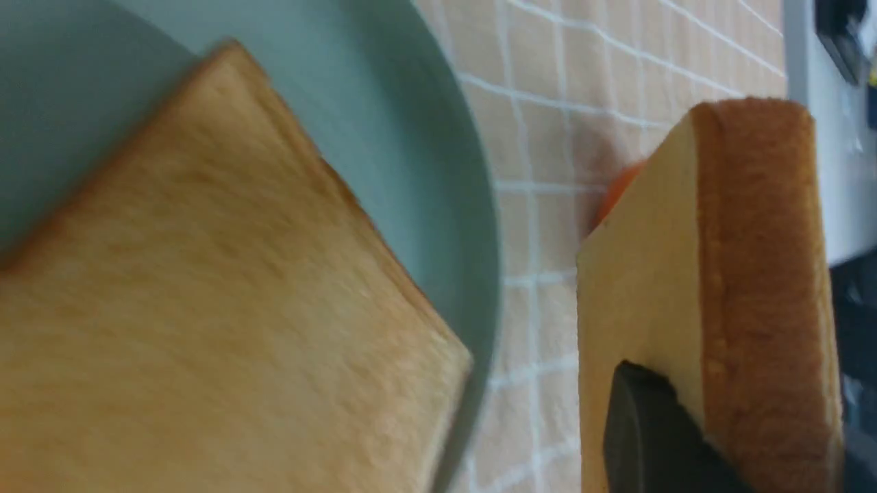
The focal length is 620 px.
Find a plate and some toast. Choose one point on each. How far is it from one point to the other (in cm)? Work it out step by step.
Plate: at (348, 55), depth ≈ 20.3 cm
Toast: at (704, 286), depth ≈ 9.1 cm
Difference across the image ≈ 9.8 cm
Depth difference = 20.3 - 9.1 = 11.2 cm
Straight-line distance = √(difference across the image² + depth difference²) = √(9.8² + 11.2²) = 14.9 cm
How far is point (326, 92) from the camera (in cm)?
19.8
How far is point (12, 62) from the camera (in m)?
0.131
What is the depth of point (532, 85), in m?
0.291
